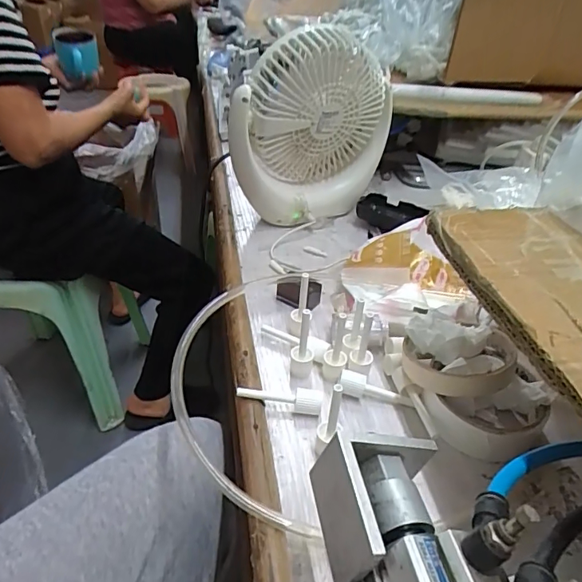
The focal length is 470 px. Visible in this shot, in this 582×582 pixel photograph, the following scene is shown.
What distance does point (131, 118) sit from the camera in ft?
3.215

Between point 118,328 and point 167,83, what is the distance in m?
1.377

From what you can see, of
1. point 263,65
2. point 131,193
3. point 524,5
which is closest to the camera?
point 263,65

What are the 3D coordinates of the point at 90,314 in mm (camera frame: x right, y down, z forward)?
(-426, 51, 1007)

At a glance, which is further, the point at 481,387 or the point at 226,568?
the point at 226,568

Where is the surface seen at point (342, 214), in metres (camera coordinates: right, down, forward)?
(0.067, -0.100, 0.615)

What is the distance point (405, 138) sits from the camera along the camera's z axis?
84.6 centimetres

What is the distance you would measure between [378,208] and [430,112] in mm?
156

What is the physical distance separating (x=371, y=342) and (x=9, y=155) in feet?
2.229

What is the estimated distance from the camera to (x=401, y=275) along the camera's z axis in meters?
0.466

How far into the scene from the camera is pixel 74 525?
340 millimetres

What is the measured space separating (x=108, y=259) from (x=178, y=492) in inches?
30.80

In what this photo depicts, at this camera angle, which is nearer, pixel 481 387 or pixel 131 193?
pixel 481 387

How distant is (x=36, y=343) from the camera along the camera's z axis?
1397 millimetres

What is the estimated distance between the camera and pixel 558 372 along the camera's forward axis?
0.213 m

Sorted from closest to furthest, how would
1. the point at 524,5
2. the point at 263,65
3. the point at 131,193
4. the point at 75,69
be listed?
the point at 263,65
the point at 524,5
the point at 75,69
the point at 131,193

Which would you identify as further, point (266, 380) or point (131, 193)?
point (131, 193)

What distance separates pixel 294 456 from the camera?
330mm

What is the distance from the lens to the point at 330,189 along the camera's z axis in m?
0.598

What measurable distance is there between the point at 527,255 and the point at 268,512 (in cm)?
22.3

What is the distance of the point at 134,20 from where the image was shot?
2455 millimetres

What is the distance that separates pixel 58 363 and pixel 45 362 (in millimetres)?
34

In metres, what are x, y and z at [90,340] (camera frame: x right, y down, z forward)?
(-0.436, 0.108, 1.031)
